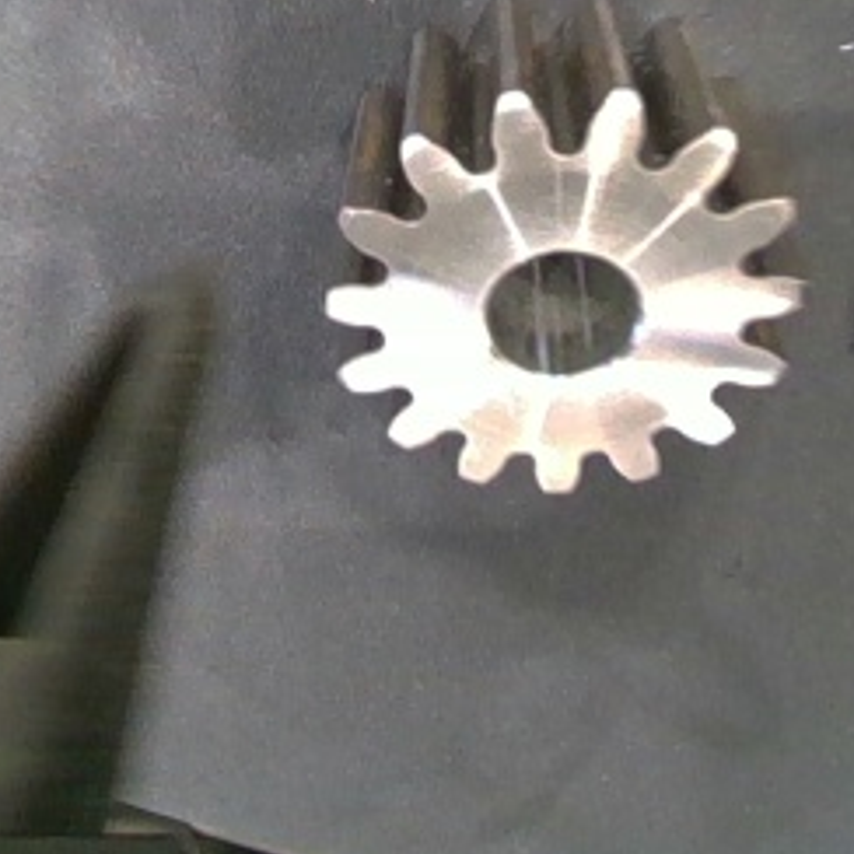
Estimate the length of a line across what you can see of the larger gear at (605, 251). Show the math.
True span ≈ 4.5 cm
Endpoints: (345, 208), (798, 283)
Span in pixels = sqrt((798 - 345)^2 + (283 - 208)^2) = 459 px
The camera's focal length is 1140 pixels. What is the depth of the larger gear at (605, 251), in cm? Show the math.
Distance = focal length * true span / span in pixels = 1140 * 4.5 / 459 = 11.2 cm
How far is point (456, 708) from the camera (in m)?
0.204
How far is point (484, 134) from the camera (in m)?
0.107
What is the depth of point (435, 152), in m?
0.104
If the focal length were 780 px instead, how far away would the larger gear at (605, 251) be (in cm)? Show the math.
Distance = focal length * true span / span in pixels = 780 * 4.5 / 459 = 7.6 cm
